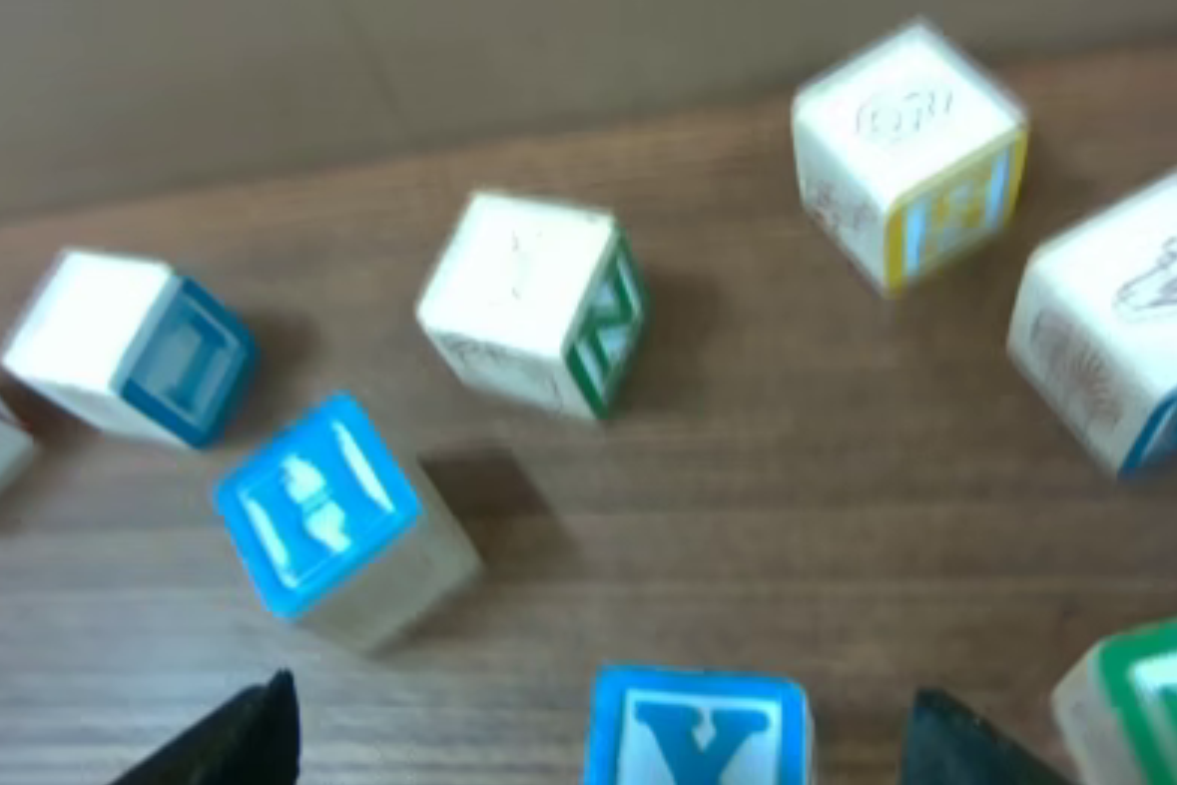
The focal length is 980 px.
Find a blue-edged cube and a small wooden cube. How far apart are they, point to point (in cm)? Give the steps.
Blue-edged cube: at (699, 771), depth ≈ 12.9 cm
Small wooden cube: at (911, 127), depth ≈ 17.3 cm
Difference across the image ≈ 10.6 cm
Depth difference = 17.3 − 12.9 = 4.4 cm
Total distance = √(difference across the image² + depth difference²) = √(10.6² + 4.4²) = 11.5 cm
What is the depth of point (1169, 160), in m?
0.193
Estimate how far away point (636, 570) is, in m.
0.179
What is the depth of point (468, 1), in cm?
20.5
